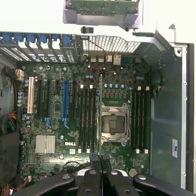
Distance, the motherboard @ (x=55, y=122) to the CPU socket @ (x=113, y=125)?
0.140m
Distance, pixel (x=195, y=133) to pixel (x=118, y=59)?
0.214m
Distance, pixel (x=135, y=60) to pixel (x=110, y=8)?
0.132m
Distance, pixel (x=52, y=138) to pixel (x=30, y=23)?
0.246m
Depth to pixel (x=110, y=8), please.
0.370m
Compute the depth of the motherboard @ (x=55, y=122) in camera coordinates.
0.380m
